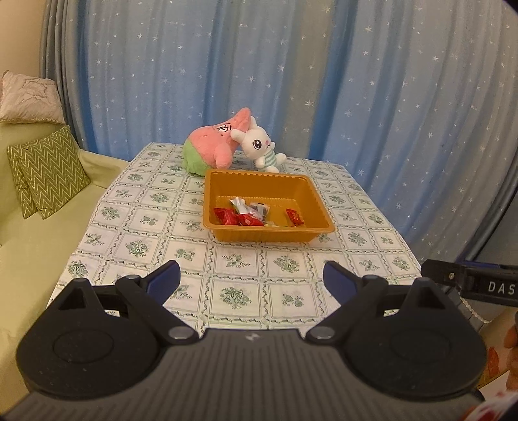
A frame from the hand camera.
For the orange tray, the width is 10.7 inches.
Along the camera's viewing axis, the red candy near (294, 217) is 22.4 inches out.
